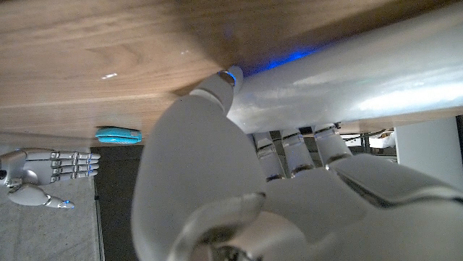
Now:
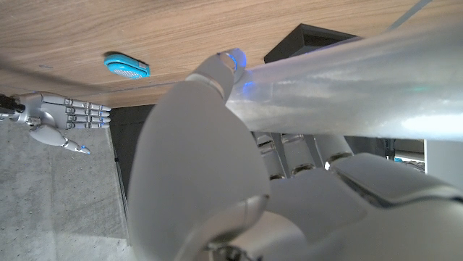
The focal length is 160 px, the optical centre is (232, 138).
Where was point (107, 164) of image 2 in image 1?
[85, 204]
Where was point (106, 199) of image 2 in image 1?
[80, 244]
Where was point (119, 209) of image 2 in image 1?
[94, 253]
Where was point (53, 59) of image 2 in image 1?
[42, 129]
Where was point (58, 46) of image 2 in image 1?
[50, 124]
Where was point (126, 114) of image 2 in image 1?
[112, 151]
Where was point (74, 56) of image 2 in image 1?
[65, 127]
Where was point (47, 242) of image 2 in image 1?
out of view
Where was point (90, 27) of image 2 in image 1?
[86, 117]
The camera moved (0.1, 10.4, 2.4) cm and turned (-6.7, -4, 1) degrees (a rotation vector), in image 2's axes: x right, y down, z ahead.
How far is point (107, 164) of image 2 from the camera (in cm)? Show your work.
In image 1: (85, 204)
Lens distortion: small, but non-square pixels can throw off triangulation
Depth by eye ≈ 105.6 cm
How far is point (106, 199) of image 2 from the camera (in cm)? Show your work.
In image 1: (80, 244)
Lens distortion: small, but non-square pixels can throw off triangulation
Depth by eye ≈ 104.2 cm
